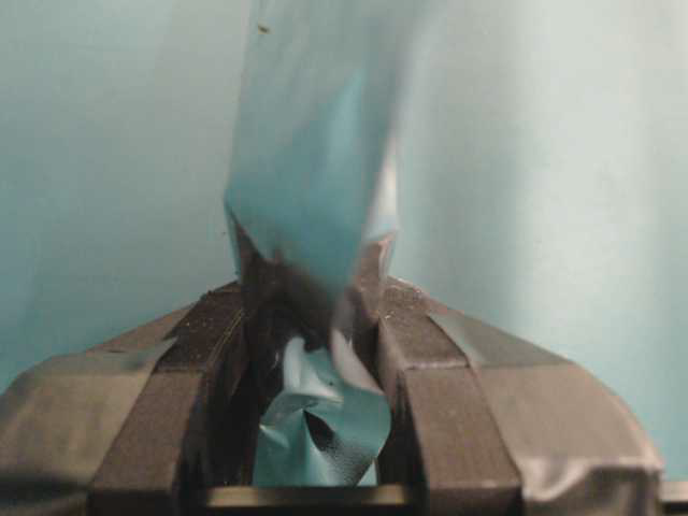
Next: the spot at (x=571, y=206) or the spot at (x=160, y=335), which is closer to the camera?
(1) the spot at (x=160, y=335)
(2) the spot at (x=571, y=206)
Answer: 1
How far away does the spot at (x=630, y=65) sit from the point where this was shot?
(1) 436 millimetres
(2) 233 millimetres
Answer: 2
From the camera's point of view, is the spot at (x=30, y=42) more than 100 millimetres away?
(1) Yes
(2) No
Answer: 1
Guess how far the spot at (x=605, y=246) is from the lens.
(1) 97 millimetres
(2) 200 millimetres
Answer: 2
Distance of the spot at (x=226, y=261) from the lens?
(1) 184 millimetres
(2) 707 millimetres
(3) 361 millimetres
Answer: 1
